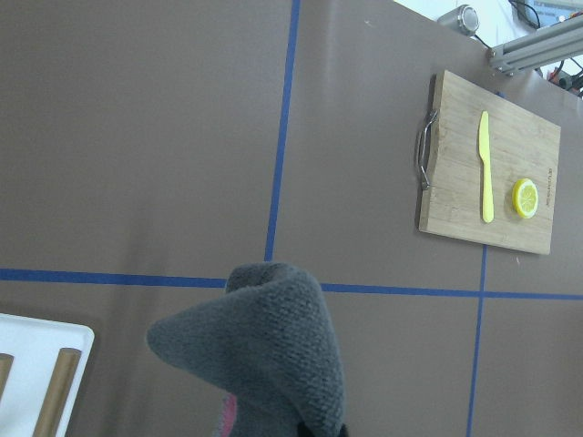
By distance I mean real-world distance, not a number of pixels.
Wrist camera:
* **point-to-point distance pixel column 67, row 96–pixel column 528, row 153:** 71 cm
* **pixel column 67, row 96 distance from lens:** 38 cm
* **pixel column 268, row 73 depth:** 49 cm
